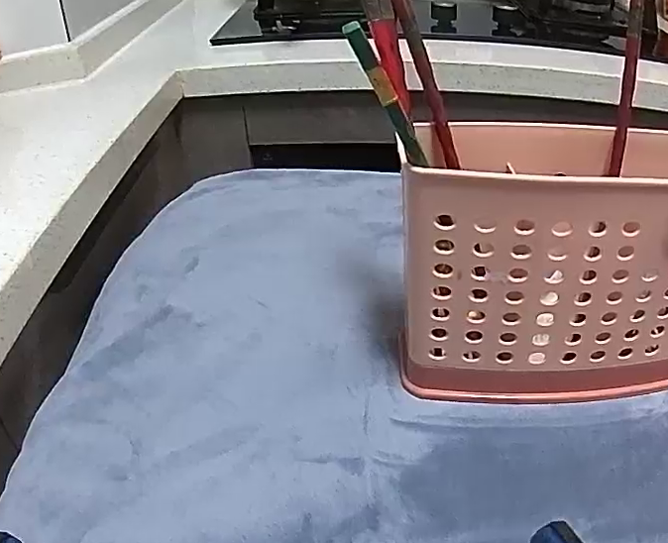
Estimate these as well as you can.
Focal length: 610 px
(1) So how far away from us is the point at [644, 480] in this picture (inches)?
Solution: 11.4
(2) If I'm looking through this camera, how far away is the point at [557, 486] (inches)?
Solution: 11.5
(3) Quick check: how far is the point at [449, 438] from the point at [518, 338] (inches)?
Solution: 2.6
